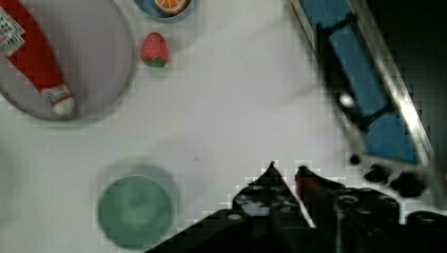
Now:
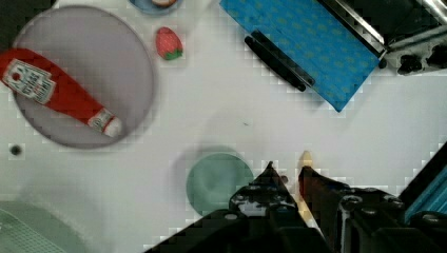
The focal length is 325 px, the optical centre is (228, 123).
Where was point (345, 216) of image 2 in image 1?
on the gripper
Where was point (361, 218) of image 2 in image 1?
on the gripper
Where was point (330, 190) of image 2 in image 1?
on the gripper
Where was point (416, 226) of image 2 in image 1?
on the gripper
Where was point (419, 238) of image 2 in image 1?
on the gripper
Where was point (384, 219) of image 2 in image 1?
on the gripper
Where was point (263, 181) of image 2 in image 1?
on the gripper
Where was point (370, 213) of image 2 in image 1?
on the gripper
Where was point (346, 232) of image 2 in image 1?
on the gripper
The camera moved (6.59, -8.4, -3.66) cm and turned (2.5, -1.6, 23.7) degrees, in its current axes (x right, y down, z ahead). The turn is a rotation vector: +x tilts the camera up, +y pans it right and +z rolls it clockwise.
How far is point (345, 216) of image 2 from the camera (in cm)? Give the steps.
Same point in image 1: it moves with the camera, so can't triangulate
Depth by eye: about 11.6 cm
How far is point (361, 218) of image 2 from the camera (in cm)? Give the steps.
Same point in image 1: it moves with the camera, so can't triangulate
Depth by eye: about 10.7 cm
